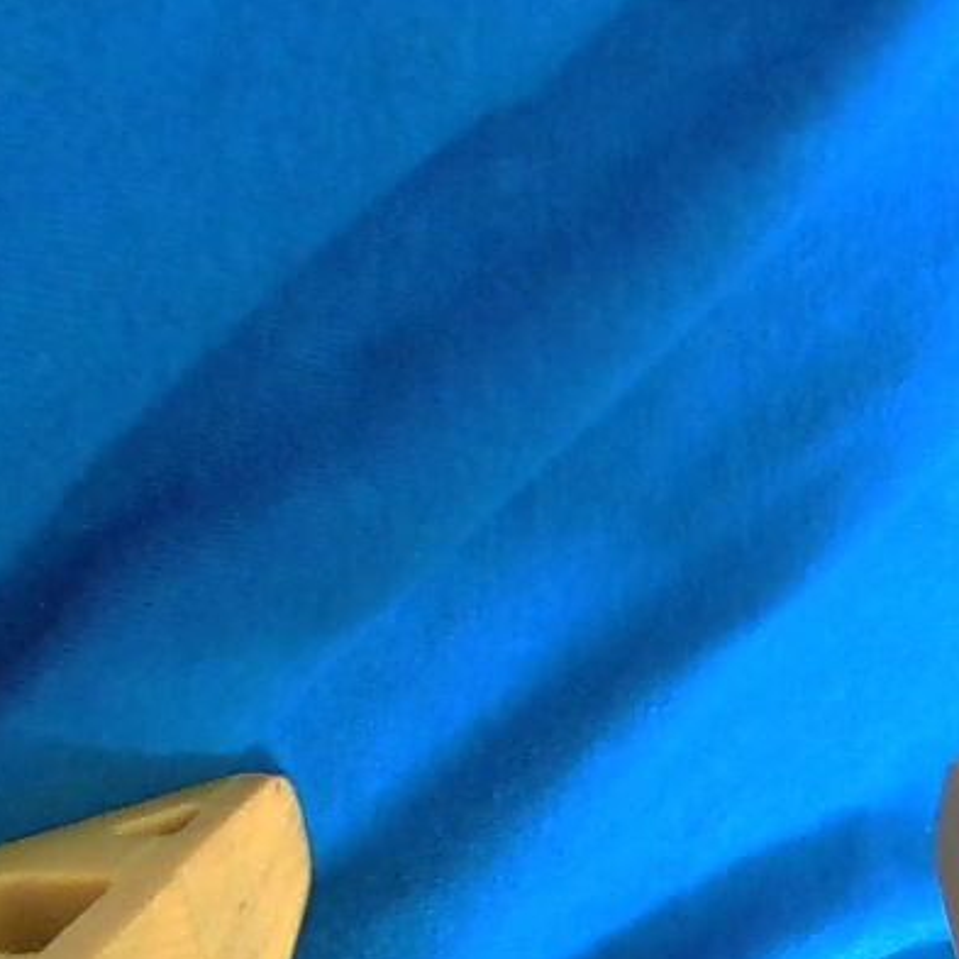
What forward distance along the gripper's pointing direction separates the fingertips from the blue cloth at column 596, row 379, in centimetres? 1.3cm.
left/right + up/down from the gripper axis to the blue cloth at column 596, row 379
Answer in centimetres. Left by 0.1cm / up by 4.0cm.
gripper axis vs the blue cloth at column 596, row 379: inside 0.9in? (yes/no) no
